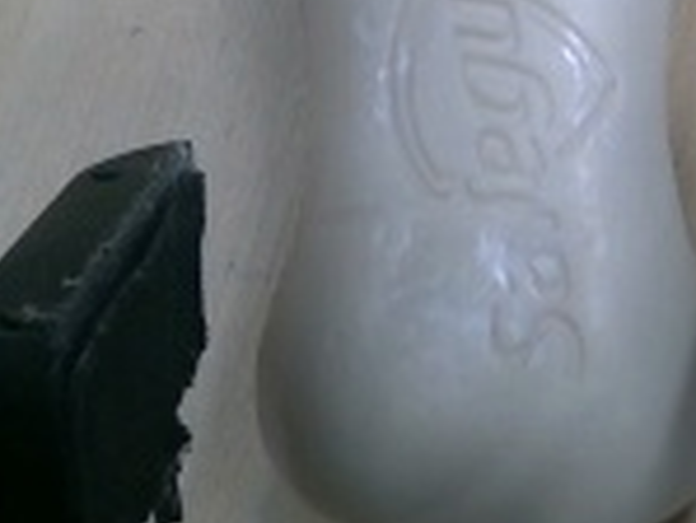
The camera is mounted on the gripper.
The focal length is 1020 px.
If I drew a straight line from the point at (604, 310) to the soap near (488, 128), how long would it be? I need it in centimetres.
2.1 centimetres.
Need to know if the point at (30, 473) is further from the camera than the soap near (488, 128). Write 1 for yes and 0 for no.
0
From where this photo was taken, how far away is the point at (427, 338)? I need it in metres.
0.101 metres.
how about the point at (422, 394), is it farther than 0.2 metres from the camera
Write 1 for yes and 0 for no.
0
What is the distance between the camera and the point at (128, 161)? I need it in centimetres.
9.5 centimetres.
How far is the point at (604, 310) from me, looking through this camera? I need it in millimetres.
99 millimetres.
